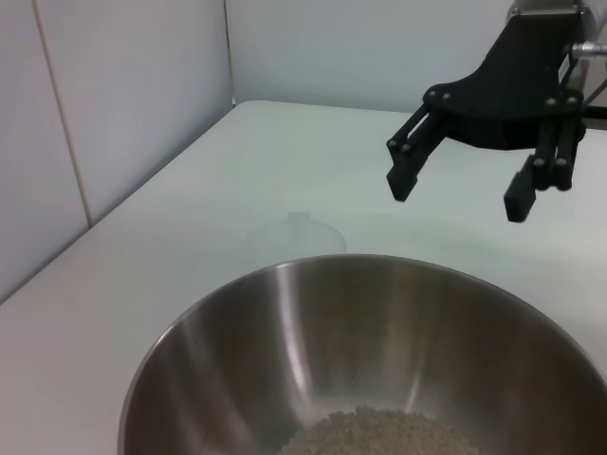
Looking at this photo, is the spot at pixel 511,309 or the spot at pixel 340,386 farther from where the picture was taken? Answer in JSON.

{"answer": "spot at pixel 340,386"}

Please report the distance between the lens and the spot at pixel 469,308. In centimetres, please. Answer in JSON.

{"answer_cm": 32.7}

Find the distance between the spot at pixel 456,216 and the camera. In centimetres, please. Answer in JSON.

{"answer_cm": 55.3}

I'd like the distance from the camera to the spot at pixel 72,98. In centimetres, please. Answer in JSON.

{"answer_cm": 51.4}

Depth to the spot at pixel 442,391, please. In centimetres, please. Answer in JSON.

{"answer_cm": 34.4}

